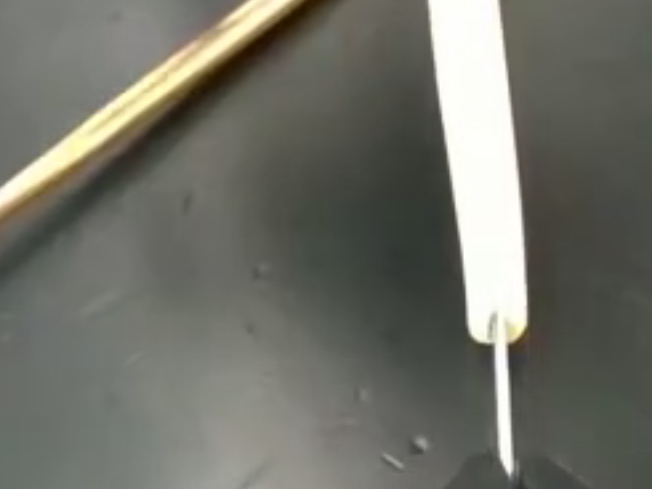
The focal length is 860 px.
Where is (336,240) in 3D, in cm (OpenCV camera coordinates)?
(0.2, 0.0, 14.5)

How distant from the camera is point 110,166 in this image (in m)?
0.164

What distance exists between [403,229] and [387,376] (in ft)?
0.087

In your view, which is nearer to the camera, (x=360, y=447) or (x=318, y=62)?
(x=360, y=447)

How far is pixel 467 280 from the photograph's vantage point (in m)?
0.133

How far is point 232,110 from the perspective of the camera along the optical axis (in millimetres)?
166

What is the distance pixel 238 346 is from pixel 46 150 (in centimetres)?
6.0

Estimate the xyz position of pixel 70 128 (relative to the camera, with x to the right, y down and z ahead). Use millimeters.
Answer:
(-47, -21, 172)

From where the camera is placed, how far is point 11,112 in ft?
0.581

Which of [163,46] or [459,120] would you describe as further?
[163,46]

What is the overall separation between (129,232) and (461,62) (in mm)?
66

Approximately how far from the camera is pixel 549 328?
0.127m

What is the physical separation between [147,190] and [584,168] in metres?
0.076

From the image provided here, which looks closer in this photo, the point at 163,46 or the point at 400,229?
the point at 400,229

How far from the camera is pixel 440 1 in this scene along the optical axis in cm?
16.8

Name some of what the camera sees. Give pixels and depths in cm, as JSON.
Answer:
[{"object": "white-handled knife", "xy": [475, 99], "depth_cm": 15.3}]

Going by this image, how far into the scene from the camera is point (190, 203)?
0.512 ft

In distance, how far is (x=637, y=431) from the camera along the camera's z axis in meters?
0.115
